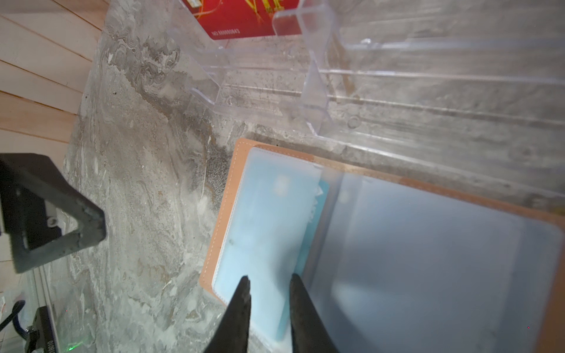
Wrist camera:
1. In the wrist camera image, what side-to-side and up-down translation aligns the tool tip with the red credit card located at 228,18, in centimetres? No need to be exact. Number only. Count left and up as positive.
(3, 11)
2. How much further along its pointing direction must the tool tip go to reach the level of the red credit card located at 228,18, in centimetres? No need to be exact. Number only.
9
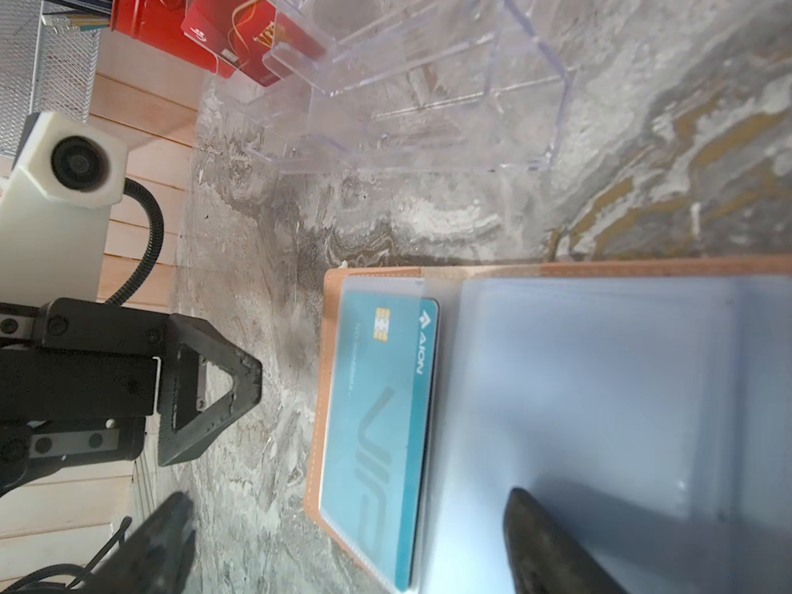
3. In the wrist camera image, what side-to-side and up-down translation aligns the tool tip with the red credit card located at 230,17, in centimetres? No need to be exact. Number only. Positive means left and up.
(6, 11)
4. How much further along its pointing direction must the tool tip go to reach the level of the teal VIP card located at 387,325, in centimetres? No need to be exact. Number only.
6
